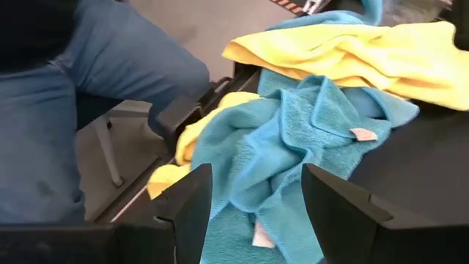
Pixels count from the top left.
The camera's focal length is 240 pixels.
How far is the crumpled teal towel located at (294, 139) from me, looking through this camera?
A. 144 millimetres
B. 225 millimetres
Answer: B
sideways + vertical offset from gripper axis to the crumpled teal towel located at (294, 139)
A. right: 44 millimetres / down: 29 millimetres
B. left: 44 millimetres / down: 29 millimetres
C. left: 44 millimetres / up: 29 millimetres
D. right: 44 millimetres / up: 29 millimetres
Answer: A
